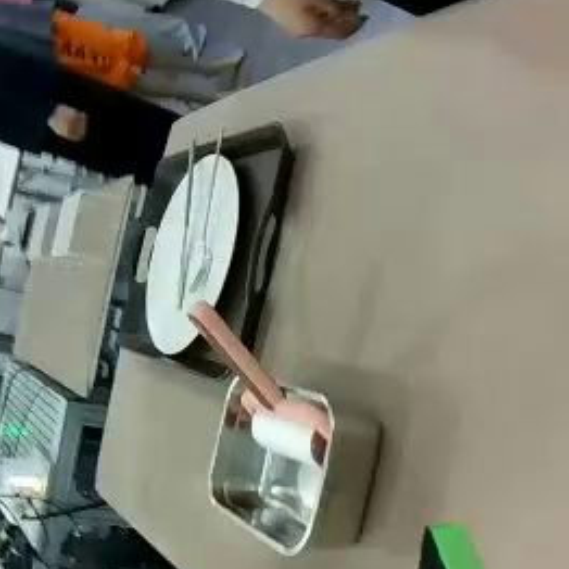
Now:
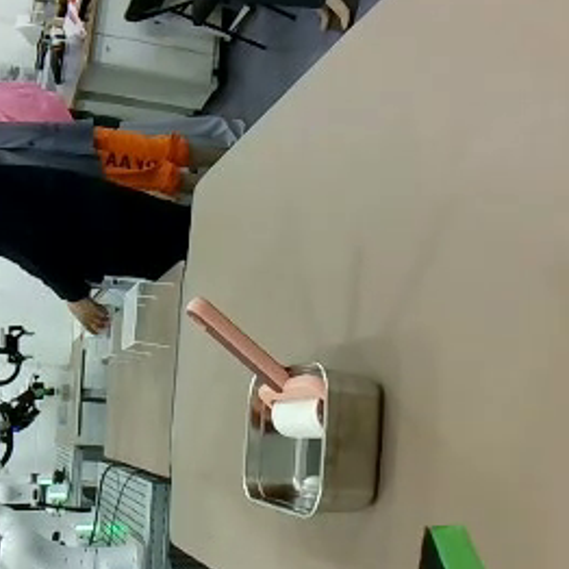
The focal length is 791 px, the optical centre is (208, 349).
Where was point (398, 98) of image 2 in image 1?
[456, 123]
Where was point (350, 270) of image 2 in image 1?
[362, 287]
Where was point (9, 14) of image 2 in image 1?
out of view
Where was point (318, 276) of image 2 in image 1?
[319, 278]
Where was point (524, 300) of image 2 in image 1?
out of view
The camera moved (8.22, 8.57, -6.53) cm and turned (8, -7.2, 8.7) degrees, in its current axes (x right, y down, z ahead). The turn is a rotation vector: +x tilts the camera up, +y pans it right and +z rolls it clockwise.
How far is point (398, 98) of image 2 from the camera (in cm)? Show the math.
Match in image 1: (456, 123)
Lens distortion: too large to triangulate
Estimated depth ≈ 65.0 cm
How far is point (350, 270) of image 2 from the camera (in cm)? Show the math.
Match in image 1: (362, 287)
Lens distortion: small
Corrected for the turn = (362, 287) rotated by (-8, 7.2, -8.7) degrees = (464, 366)
Disparity in x = 464 - 350 = 114 px
Pixels from centre = 464 - 208 = 256 px
Depth = (focal length * move right - pixels from centre * move ahead) / disparity = (791 * 8.22 - 256 * (-6.53)) / 114 = (6502.02 - (-1671.68)) / 114 = 8173.7 / 114 = 71.7 cm
